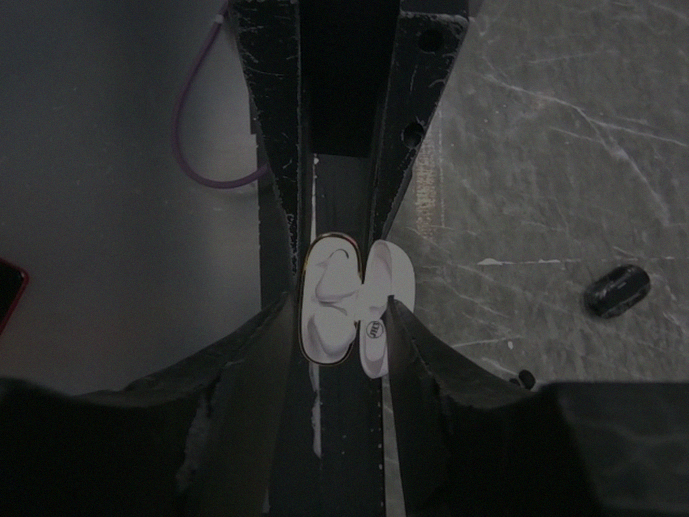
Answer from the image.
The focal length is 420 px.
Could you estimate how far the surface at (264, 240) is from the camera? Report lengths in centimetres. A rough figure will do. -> 42
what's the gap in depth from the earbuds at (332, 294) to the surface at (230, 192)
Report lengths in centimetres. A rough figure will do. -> 27
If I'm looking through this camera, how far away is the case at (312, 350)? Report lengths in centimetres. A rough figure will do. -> 17
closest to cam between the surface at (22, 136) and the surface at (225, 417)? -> surface at (225, 417)
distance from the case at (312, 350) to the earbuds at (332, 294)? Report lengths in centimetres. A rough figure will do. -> 3
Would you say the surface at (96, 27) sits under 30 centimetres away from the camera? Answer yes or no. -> No.
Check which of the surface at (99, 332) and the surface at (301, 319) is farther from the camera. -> surface at (99, 332)
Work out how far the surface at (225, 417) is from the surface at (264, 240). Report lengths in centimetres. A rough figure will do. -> 35
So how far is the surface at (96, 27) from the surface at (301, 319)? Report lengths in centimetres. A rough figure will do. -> 44
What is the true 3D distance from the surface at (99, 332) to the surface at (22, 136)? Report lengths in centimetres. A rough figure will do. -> 21
